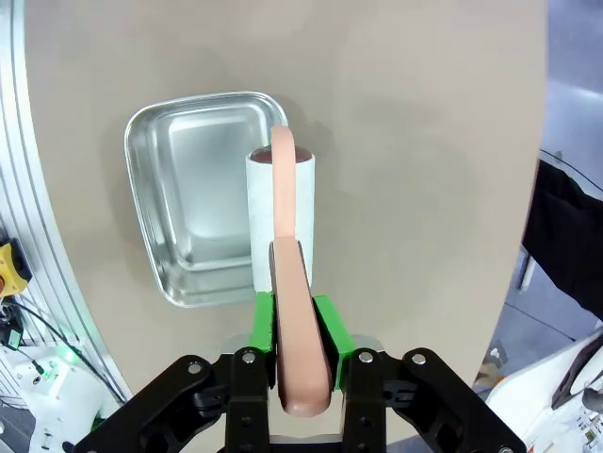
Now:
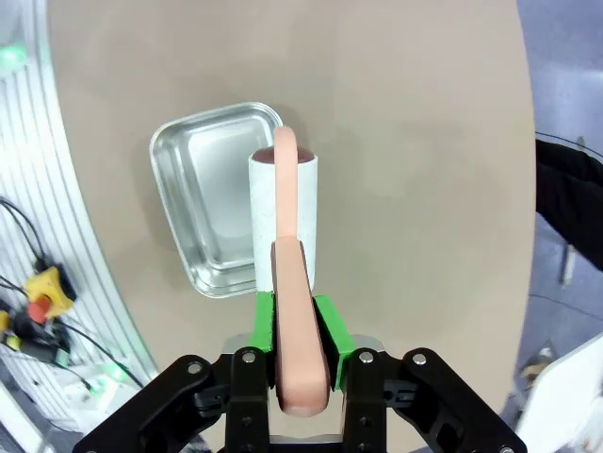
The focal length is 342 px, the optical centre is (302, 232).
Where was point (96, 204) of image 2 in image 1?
[57, 186]
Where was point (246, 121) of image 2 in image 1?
[239, 109]
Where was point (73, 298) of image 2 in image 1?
[28, 278]
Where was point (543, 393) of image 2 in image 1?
[498, 403]
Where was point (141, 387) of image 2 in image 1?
[95, 372]
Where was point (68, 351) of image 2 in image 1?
[20, 332]
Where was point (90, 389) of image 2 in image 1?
[41, 371]
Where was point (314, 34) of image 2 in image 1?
[329, 20]
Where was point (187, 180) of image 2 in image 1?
[163, 170]
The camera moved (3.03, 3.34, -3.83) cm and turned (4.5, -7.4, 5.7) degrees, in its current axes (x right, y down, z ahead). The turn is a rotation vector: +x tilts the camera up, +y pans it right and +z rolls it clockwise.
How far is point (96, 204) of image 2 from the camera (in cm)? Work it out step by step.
In image 1: (57, 186)
Lens distortion: too large to triangulate
Depth by eye ≈ 35.4 cm
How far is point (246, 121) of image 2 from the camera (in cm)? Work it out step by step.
In image 1: (239, 109)
Lens distortion: too large to triangulate
Depth by eye ≈ 34.4 cm
